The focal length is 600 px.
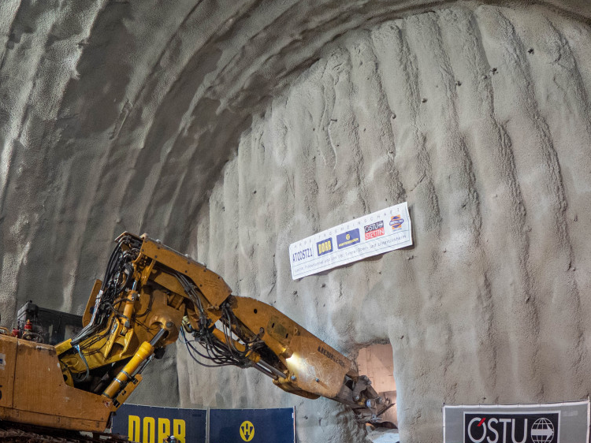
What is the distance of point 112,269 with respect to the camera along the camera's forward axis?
6.81 metres

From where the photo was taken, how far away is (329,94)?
34.1 ft

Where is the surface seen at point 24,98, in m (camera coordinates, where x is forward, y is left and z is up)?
(10.80, 4.69, 2.10)

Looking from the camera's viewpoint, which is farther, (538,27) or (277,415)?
(277,415)

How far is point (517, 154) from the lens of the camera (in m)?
7.55

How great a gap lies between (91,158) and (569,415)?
926 centimetres

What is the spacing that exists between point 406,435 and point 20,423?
4766 mm

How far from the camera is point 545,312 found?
22.7 ft

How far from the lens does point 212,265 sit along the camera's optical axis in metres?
12.2

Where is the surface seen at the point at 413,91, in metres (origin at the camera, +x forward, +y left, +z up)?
(9.01, -1.76, 1.93)

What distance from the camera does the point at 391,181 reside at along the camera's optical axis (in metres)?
8.97

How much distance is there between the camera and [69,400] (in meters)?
6.37

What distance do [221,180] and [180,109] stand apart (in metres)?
1.68

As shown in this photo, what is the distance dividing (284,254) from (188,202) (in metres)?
3.05

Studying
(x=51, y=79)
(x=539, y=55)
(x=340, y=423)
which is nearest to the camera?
(x=539, y=55)

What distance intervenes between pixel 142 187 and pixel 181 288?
5.72 m

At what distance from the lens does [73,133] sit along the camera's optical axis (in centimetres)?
1118

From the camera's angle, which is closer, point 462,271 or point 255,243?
point 462,271

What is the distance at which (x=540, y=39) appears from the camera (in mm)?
7513

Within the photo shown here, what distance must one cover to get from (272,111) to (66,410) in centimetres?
687

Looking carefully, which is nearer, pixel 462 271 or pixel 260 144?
pixel 462 271

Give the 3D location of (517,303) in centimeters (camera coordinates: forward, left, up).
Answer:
(719, -271, -100)

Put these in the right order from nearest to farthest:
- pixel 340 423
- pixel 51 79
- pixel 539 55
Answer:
pixel 539 55, pixel 340 423, pixel 51 79
